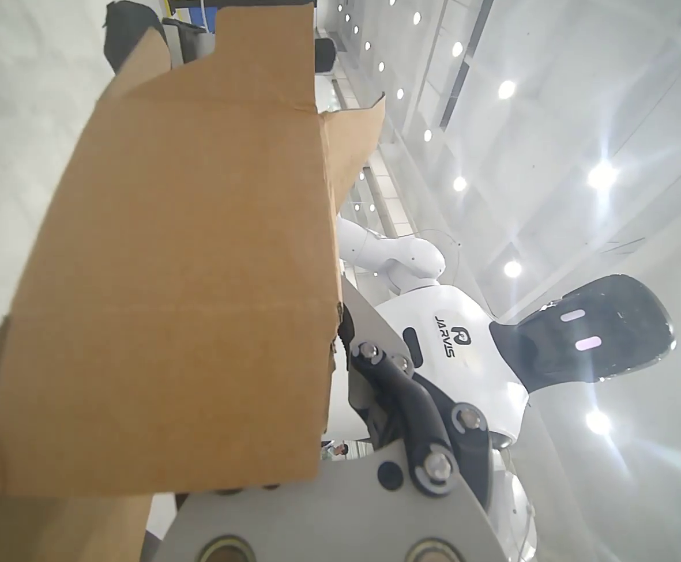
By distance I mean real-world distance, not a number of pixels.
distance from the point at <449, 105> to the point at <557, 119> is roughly 207.7 centimetres
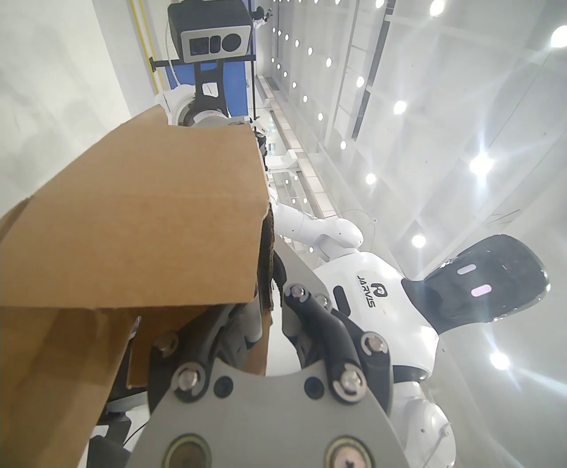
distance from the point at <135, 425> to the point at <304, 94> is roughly 798.6 centimetres
